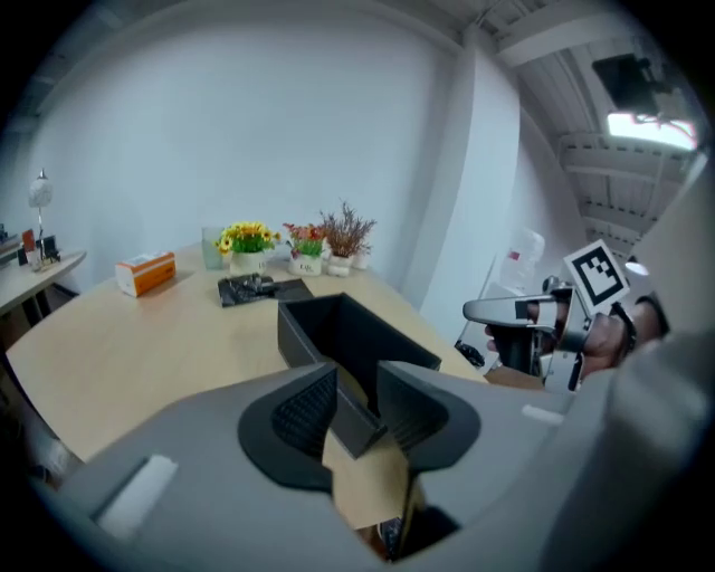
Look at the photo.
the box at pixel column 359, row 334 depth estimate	10 inches
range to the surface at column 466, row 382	3 inches
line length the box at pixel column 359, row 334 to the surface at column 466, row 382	8 inches
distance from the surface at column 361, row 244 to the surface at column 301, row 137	27 inches
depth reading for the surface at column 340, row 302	11 inches
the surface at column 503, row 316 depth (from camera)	6 inches
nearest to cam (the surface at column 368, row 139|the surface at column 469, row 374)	The surface at column 469, row 374
